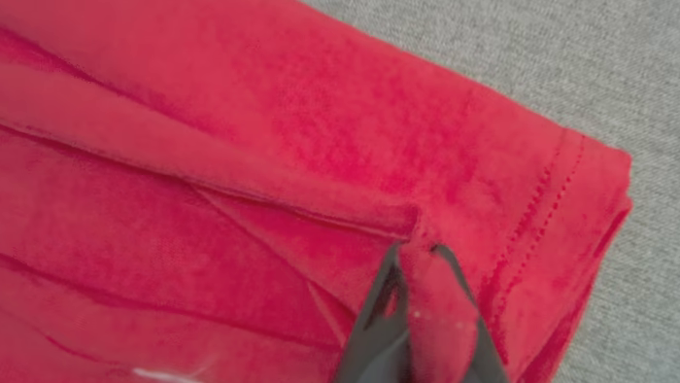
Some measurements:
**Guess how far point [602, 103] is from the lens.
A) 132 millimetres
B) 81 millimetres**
A)

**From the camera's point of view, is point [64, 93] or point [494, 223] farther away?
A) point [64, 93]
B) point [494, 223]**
A)

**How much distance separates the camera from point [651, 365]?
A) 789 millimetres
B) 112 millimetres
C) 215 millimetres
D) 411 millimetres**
B)

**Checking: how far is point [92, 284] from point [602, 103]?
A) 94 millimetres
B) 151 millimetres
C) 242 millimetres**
B)

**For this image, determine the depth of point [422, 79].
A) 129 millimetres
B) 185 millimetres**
A)

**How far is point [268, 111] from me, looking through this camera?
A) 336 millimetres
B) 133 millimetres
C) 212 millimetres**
B)

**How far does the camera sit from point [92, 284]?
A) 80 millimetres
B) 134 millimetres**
B)

